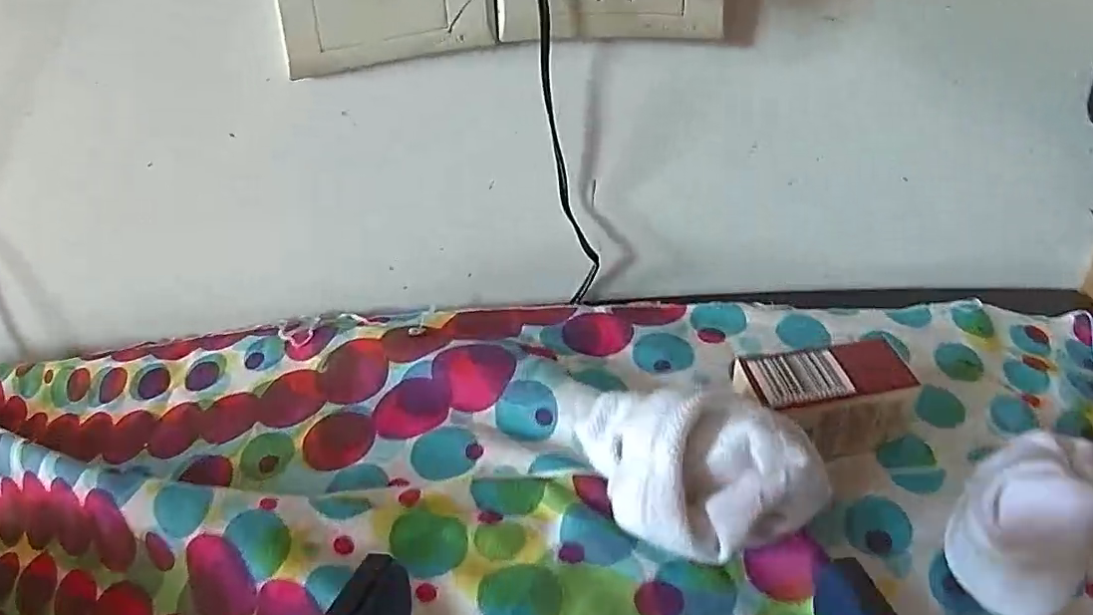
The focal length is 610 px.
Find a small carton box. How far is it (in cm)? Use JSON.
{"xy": [850, 398], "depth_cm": 19.0}
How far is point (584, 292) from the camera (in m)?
0.283
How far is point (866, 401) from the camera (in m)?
0.190
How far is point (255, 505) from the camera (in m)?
0.174
